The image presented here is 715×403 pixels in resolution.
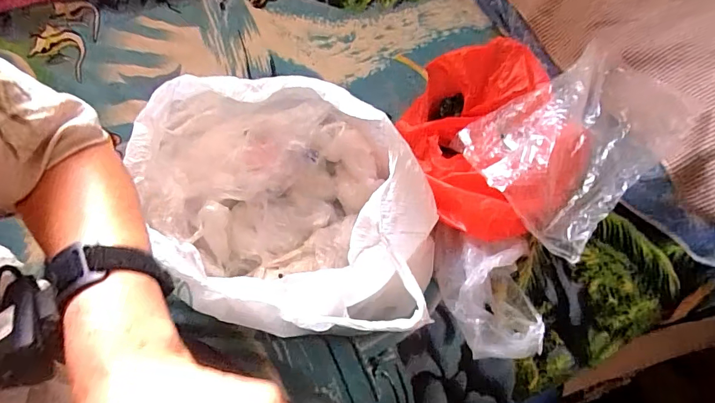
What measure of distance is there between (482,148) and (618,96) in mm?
190

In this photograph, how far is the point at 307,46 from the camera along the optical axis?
29.80 inches

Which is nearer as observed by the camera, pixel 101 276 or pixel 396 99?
pixel 101 276

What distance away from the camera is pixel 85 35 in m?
0.715

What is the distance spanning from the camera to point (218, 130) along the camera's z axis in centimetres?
57.3

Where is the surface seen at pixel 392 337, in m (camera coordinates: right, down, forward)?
(0.042, 0.166, 0.523)

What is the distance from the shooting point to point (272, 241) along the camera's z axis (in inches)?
22.15

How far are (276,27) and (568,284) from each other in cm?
63.4

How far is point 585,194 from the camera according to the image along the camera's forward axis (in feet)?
1.699

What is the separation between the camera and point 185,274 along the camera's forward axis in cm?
42.9

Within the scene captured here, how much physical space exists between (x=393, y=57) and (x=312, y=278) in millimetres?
457

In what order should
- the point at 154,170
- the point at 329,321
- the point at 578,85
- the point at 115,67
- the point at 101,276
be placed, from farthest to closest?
the point at 115,67
the point at 578,85
the point at 154,170
the point at 329,321
the point at 101,276

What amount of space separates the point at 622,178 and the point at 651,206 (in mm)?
128

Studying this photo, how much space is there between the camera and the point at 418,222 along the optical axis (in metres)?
0.473

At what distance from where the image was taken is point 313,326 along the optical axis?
44.0 cm

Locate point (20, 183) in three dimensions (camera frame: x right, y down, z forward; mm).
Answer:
(-229, -12, 289)

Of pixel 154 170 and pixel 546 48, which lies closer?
pixel 154 170

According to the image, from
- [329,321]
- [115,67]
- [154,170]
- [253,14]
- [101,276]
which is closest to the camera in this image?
[101,276]

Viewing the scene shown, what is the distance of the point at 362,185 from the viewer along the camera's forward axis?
58.2 cm

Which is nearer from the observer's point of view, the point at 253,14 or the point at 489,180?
the point at 489,180

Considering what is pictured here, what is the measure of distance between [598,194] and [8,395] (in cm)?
58.7

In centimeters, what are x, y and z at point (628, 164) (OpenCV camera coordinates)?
(33.8, -4.6, 53.2)

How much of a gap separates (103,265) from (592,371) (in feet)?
1.933
